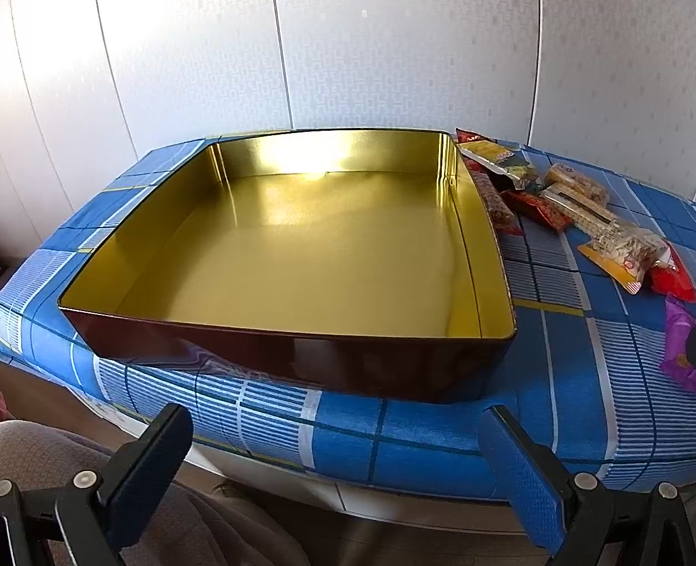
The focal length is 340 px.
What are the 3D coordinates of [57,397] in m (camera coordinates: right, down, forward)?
(-0.778, 0.291, 0.633)

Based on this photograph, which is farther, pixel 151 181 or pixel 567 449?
pixel 151 181

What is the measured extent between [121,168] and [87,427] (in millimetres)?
622

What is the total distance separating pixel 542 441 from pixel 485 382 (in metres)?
0.048

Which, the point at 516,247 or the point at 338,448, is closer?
the point at 338,448

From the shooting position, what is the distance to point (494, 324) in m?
0.163

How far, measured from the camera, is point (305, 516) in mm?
458

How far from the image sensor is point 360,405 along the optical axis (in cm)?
16.6

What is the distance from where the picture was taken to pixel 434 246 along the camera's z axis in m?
0.262

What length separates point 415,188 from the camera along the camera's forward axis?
0.334m

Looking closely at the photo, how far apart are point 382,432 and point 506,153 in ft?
1.044

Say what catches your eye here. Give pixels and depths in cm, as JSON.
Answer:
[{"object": "large tin box", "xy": [293, 363], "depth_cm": 15.5}]

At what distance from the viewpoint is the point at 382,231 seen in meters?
0.281

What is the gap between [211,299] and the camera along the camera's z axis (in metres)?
0.235

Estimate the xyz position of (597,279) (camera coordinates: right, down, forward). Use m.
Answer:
(0.202, -0.007, 0.225)

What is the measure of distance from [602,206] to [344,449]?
36.0 cm

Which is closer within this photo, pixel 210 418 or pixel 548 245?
pixel 210 418

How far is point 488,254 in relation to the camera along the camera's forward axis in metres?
0.184
